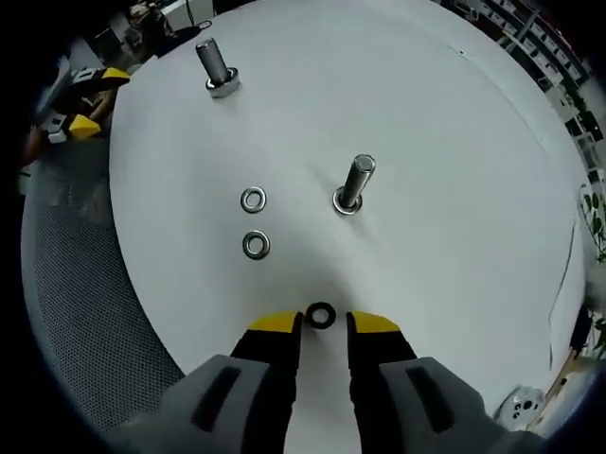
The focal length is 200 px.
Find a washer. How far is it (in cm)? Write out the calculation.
Position in the image: (256, 234)
Endpoints: (256, 230), (256, 259)
Size in the image = 259 - 230 = 29 px
Actual size ~ 2.0 cm
Depth = focal length * actual size / size in the image = 200 * 2.0 / 29 = 13.8 cm
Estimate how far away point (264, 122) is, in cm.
14.8
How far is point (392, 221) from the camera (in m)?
0.132
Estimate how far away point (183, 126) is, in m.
0.153
